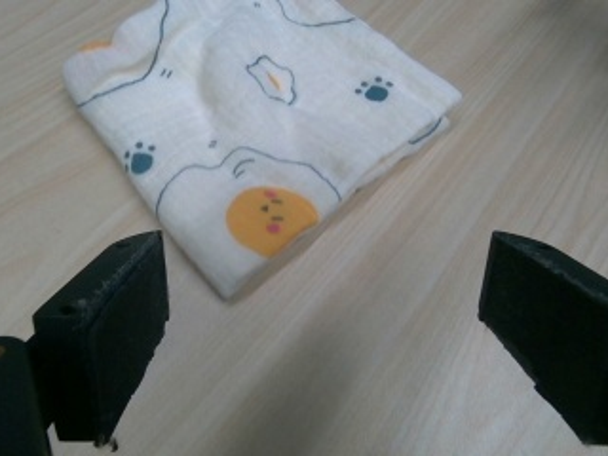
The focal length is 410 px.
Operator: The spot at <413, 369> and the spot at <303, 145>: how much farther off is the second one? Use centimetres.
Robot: Relative to the camera, the spot at <303, 145> is deeper than the spot at <413, 369> by 3.3 centimeters.
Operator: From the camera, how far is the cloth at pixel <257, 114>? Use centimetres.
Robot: From the viewpoint of this photo, the cloth at pixel <257, 114> is 19.1 centimeters away.
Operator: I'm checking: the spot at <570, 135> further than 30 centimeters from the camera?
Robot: no
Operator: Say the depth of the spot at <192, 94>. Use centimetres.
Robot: The spot at <192, 94> sits 19.7 centimeters from the camera.
